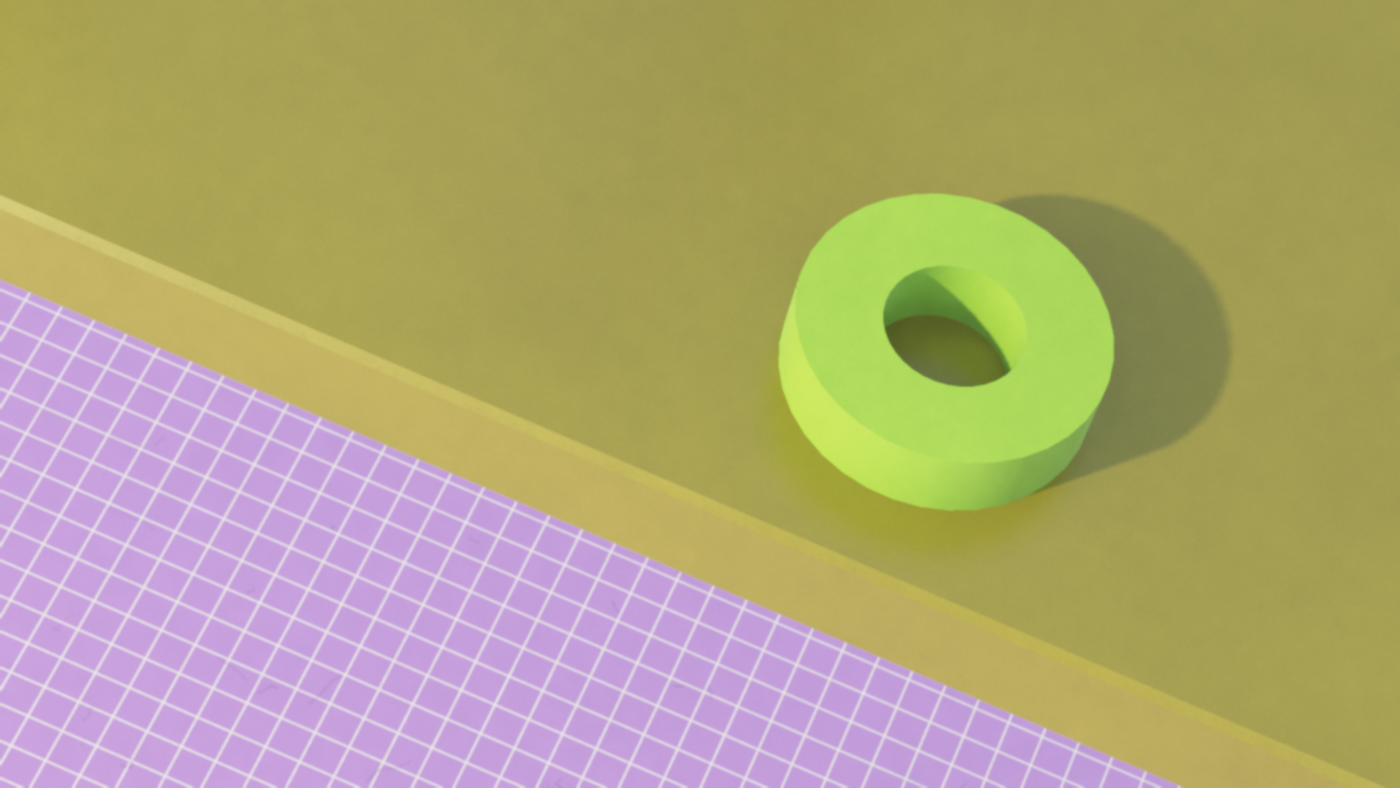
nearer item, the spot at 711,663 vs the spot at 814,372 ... The spot at 814,372.
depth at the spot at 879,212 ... 38.6 inches.
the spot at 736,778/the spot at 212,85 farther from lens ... The spot at 736,778.
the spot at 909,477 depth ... 37.6 inches.
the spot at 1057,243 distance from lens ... 38.8 inches.
